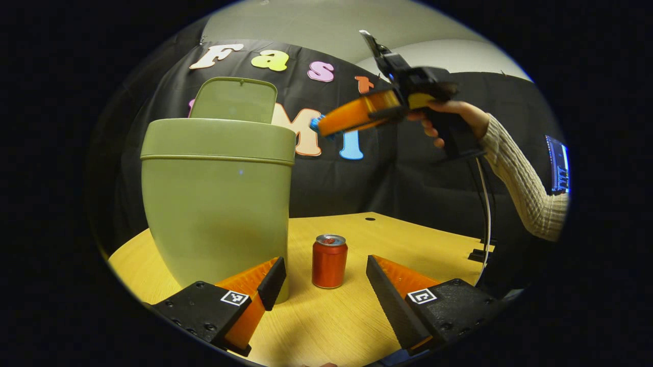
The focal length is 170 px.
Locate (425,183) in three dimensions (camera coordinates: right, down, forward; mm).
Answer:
(612, -20, 861)

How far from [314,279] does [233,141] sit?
0.253 meters

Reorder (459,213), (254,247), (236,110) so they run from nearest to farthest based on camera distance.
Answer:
1. (254,247)
2. (236,110)
3. (459,213)

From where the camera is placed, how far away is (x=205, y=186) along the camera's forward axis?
0.368 feet

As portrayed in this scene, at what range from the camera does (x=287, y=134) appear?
0.149 meters

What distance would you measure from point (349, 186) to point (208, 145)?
2.690ft

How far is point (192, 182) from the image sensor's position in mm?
105

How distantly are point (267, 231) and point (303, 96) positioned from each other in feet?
2.762

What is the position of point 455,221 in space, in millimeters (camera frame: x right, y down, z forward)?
(756, 235, 695)

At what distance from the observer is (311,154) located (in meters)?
0.777

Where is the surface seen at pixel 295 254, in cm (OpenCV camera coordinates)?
(-7.3, 19.4, 37.3)

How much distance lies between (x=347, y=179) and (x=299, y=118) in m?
0.445

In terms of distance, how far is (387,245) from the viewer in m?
0.439

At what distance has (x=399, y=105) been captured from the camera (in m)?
0.125

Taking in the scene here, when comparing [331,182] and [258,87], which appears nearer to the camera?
[258,87]

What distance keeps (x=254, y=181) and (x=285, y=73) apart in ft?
2.999

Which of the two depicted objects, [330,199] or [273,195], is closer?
[273,195]

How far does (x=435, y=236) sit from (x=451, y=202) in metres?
0.402

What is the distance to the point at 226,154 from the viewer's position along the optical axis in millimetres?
117

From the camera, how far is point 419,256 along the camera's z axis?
0.343m

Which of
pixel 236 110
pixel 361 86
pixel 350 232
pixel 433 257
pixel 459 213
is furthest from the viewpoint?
pixel 361 86

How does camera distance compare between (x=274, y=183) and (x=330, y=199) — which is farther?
(x=330, y=199)

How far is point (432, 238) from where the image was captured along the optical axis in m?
0.470
